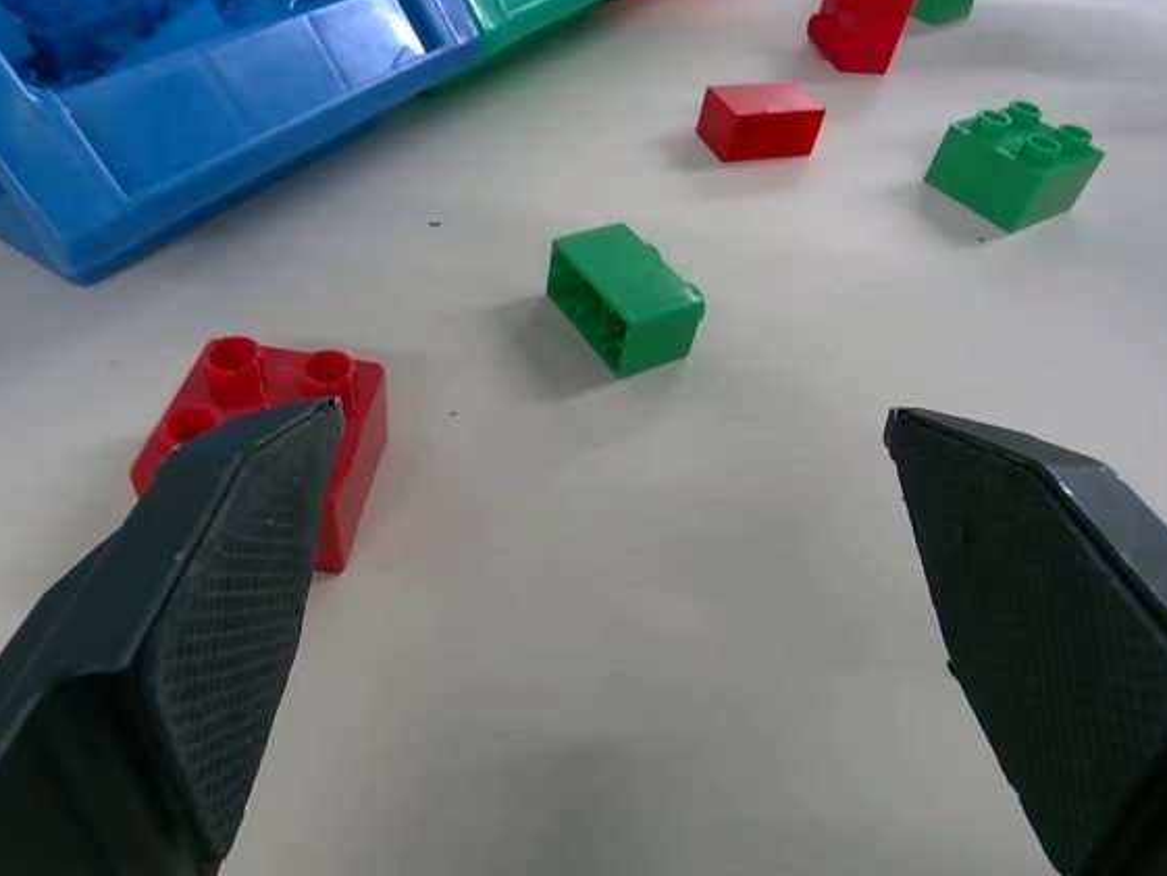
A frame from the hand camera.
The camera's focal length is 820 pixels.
check: width of the green brick at pixel (627, 302) < 0.041 m? True or false?
Answer:
true
How long is it, the green brick at pixel (627, 302) (m)? No need to be exact. Leave out the unit.
Answer:
0.03
how far away is the green brick at pixel (627, 302) from the camera in this shot
Use m. No need to be exact. Leave out the unit.
Answer:
0.16
